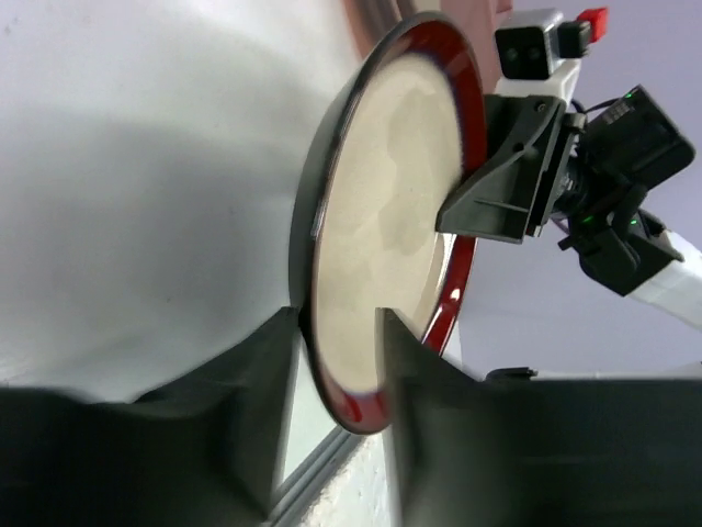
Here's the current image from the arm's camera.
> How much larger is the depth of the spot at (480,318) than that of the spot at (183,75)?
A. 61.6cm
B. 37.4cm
A.
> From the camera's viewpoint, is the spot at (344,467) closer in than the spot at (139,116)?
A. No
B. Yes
A.
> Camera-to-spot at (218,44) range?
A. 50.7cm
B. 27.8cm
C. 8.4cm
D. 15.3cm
B.
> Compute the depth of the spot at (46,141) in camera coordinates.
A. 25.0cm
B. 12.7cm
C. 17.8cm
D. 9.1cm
C.
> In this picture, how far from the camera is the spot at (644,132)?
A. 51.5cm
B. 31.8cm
B.
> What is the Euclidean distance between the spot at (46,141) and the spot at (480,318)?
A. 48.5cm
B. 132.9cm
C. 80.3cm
C.
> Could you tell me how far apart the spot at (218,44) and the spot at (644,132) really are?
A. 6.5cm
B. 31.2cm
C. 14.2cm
B.
